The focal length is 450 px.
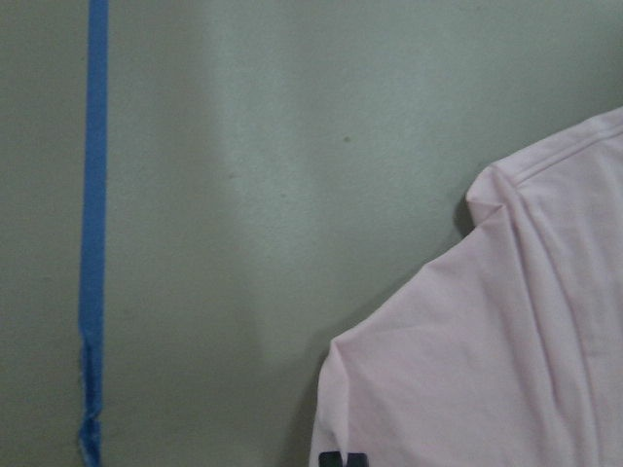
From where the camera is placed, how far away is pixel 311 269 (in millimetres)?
222

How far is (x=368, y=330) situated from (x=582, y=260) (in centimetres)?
13.2

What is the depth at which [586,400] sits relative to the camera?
0.223 m

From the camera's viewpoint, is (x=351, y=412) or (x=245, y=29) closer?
(x=351, y=412)

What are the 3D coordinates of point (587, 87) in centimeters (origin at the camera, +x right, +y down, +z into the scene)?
(17.9, -9.7, 29.2)

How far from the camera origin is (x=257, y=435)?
0.635 ft

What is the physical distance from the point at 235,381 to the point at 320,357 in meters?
0.040

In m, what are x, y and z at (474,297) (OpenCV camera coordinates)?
(0.083, 0.031, 0.231)

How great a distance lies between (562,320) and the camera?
0.236 m

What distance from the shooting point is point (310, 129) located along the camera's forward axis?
24.7cm

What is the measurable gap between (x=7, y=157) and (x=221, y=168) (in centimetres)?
10.0

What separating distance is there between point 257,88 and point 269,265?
10.1 cm

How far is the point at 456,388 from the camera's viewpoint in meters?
0.214

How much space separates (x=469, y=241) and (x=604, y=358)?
91mm

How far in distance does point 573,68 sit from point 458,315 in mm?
192

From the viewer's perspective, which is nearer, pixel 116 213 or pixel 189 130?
pixel 116 213

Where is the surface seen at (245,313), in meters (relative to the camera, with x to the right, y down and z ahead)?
(-0.031, 0.036, 0.210)

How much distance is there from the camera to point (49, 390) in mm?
186

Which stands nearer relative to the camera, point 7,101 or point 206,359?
point 206,359

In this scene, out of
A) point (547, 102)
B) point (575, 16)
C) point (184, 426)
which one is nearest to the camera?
point (184, 426)

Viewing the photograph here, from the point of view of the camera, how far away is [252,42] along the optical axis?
259mm

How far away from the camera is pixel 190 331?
0.203 m

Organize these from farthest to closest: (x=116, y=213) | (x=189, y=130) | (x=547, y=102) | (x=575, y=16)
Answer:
(x=575, y=16) > (x=547, y=102) > (x=189, y=130) > (x=116, y=213)
